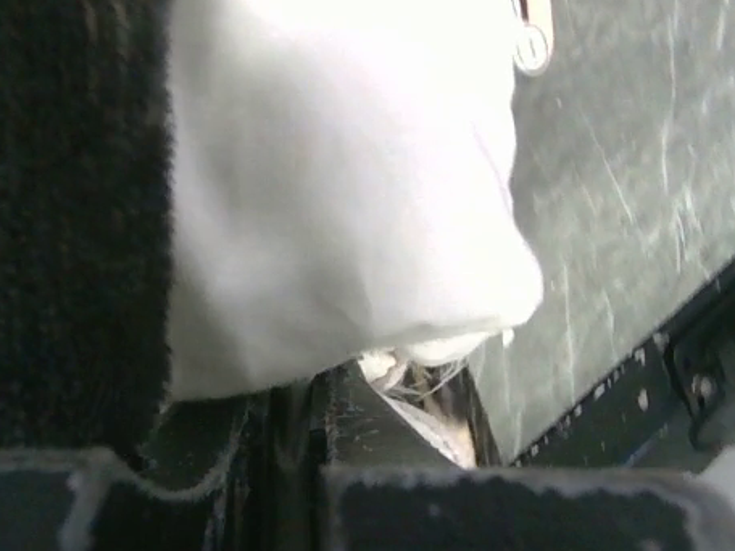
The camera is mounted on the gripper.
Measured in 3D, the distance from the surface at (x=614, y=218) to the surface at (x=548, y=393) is 0.118 meters.
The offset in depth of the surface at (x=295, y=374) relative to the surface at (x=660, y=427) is -0.389 meters.
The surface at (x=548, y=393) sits 0.445 meters from the camera.
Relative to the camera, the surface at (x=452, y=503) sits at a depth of 0.034 meters.
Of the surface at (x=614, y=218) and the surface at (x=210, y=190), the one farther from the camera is the surface at (x=614, y=218).
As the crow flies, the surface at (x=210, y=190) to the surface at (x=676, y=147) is 0.432 meters.
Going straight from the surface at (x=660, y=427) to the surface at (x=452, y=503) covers 0.510 meters.
